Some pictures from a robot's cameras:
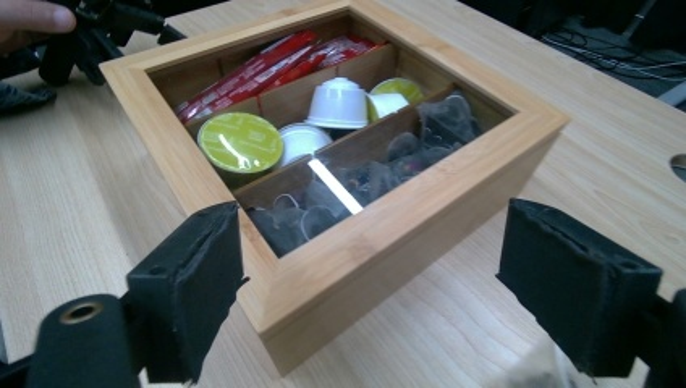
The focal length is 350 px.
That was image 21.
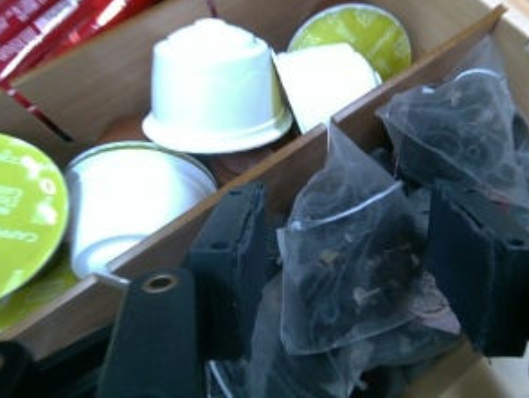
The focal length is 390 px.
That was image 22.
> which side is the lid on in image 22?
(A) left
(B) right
A
